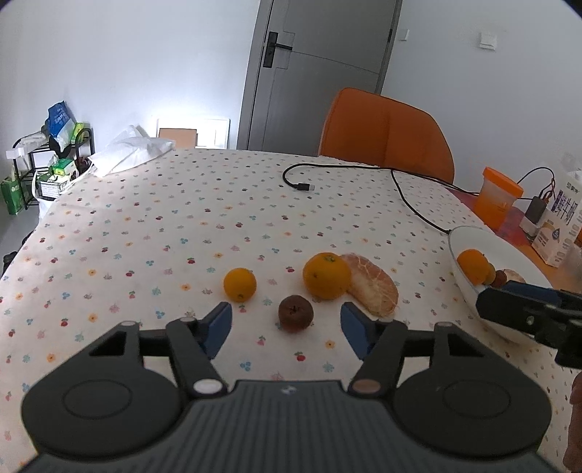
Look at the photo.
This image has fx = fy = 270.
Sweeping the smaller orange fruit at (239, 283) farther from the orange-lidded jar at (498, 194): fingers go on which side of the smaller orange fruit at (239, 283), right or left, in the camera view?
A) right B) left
A
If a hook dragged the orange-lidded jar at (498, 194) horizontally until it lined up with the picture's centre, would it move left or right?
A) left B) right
A
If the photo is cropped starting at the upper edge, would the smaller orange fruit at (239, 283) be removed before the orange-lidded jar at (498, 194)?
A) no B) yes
A
